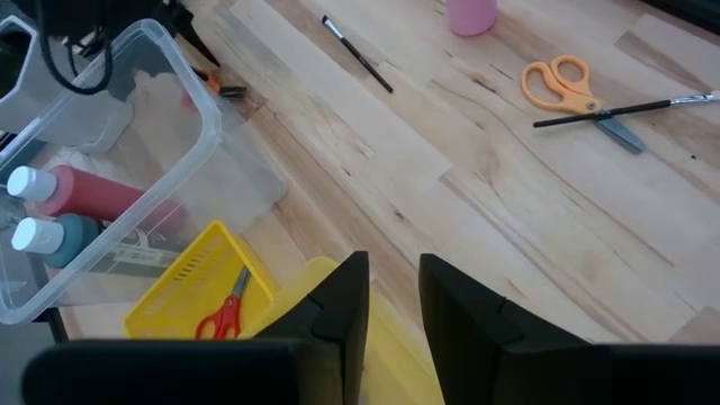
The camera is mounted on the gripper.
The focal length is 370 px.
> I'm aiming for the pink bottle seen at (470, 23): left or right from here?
right
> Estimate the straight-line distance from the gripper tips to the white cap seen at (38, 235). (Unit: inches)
13.1
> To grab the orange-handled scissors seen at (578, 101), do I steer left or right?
right
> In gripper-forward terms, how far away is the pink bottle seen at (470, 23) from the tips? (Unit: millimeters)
319
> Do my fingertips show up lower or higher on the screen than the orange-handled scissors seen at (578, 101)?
lower
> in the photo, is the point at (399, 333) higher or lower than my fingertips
lower
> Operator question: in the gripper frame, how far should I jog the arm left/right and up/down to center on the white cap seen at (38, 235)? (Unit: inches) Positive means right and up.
(-10.8, -2.9)
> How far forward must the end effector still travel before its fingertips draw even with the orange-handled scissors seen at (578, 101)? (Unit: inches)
9.7
